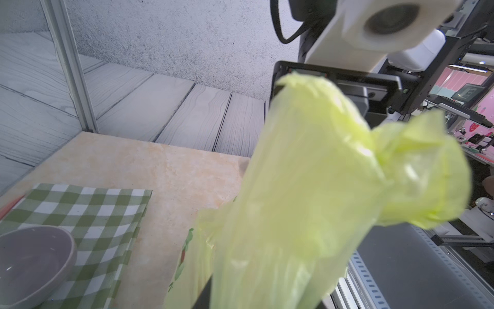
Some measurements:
How far past the fingertips, in the pointing direction, is the green checked cloth seen at (102, 215)? Give it in cm. Answer in a sentence. -> The axial distance from the jaws to the green checked cloth seen at (102, 215) is 21.3 centimeters.
How should I move, left or right, to get my gripper in line with the green checked cloth seen at (102, 215)? Answer in a sentence. -> Relative to the end effector, the green checked cloth seen at (102, 215) falls on the left.
